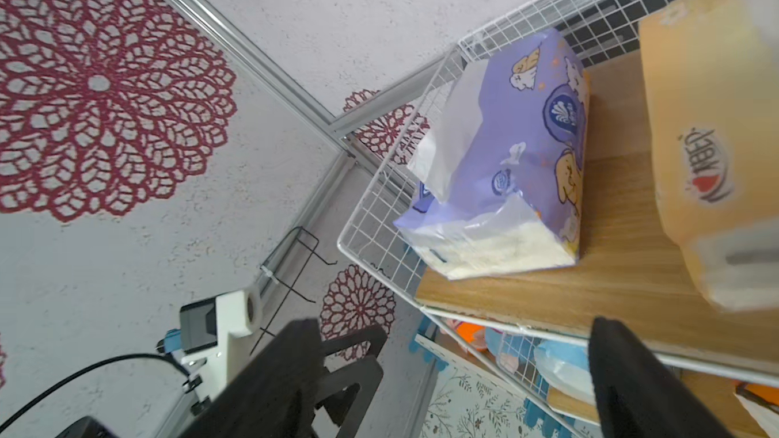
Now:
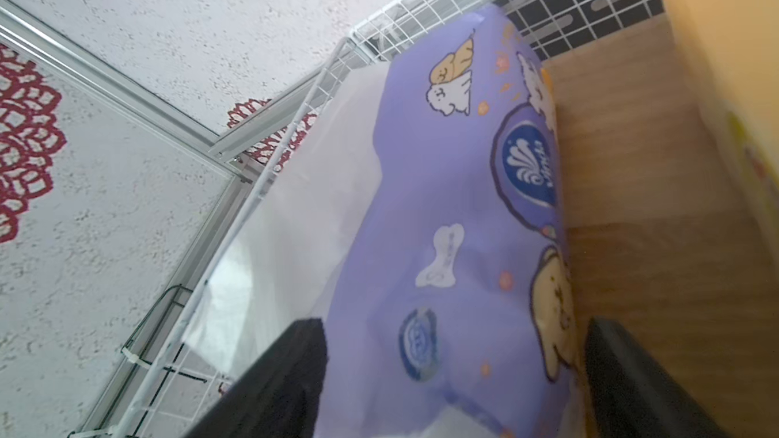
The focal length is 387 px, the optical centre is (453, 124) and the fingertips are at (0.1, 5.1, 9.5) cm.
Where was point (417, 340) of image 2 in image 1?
[500, 181]
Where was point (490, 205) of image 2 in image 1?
[540, 131]
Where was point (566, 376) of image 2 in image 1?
[570, 206]
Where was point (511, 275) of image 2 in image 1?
[547, 160]
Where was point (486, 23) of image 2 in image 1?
[549, 39]
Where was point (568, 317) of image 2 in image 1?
[575, 183]
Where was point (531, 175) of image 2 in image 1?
[563, 118]
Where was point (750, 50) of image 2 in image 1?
[656, 60]
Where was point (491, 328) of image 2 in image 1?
[535, 177]
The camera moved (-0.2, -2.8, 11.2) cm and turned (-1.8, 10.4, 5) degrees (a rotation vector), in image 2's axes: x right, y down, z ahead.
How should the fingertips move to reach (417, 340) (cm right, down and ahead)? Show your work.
Same point in image 1: (500, 181)
Lens distortion: small
With the camera's turn undone = (500, 181) rotated by (1.8, -10.4, -5) degrees = (434, 167)
Parallax in y = 167 - 340 = -173 px
Pixels from centre = 167 - 124 = 43 px
Depth = (focal length * move down - pixels from centre * move ahead) / parallax = (387 * (-2.8) - 43 * 11.2) / (-173) = (-1083.6 - 481.6) / (-173) = -1565.2 / (-173) = 9.0 cm
Right of the camera ~ -0.8 cm
Down from the camera ~ 4.7 cm
From the fingertips = (right, down, depth) - fingertips = (-0.8, 4.7, 9.0) - (0.1, 5.1, 9.5) = (-0.9, -0.4, -0.5) cm
Between the fingers? yes
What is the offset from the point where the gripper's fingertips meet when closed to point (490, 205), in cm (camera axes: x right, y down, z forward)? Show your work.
Same point in image 1: (540, 131)
Lens distortion: small
With the camera's turn undone = (540, 131) rotated by (1.8, -10.4, -5) degrees = (468, 114)
Parallax in y = 114 - 205 = -91 px
Pixels from centre = 114 - 124 = -10 px
Depth = (focal length * move down - pixels from centre * move ahead) / parallax = (387 * (-2.8) - (-10) * 11.2) / (-91) = (-1083.6 - (-112)) / (-91) = -971.6 / (-91) = 10.7 cm
Right of the camera = (x - centre x) * depth / focal length = (490 - 453) * 10.7 / 387 = 1.0 cm
Down from the camera = (y - centre y) * depth / focal length = (205 - 124) * 10.7 / 387 = 2.2 cm
From the fingertips = (right, down, depth) - fingertips = (1.0, 2.2, 10.7) - (0.1, 5.1, 9.5) = (0.9, -2.9, 1.2) cm
Between the fingers? no
